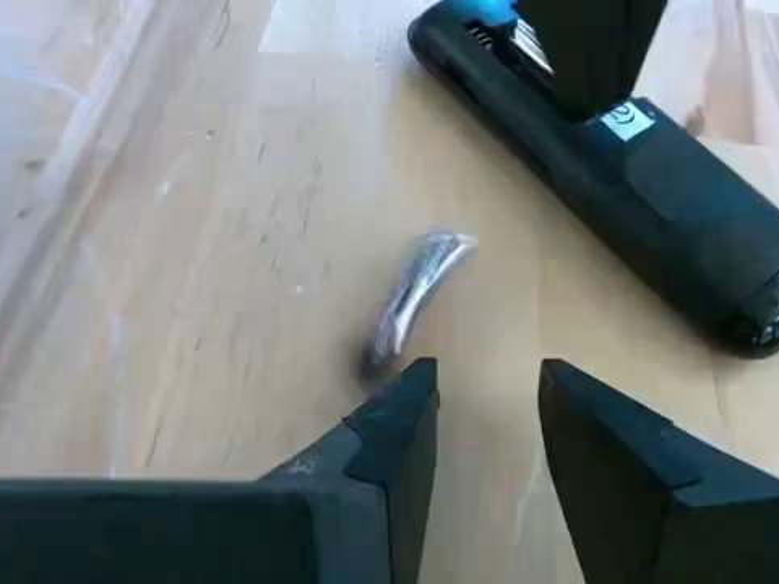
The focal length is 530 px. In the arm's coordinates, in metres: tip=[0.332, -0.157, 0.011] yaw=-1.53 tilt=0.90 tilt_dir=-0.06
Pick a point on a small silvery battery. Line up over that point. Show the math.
Small silvery battery: at (414, 296)
Going straight down, the gripper lands at: (471, 402)
Offset right in the image ≈ -0.014 m
Offset up in the image ≈ 0.024 m
Image right, in the arm's axes = (cos(yaw), sin(yaw)) = (cos(-1.53), sin(-1.53)) = (0.041, -0.999)
Image up, in the arm's axes = (-sin(yaw), cos(yaw)) = (0.999, 0.041)
Move = offset right · image right + offset up · image up = -0.014 · (0.041, -0.999) + 0.024 · (0.999, 0.041) = (0.023, 0.015) m
Target = tip + move = (0.332, -0.157) + (0.023, 0.015) = (0.355, -0.142) m
Length of the move = √(0.023² + 0.015²) = 0.027 m
Lined up already (within 0.02 m)? 0.027 ≥ 0.02, so no
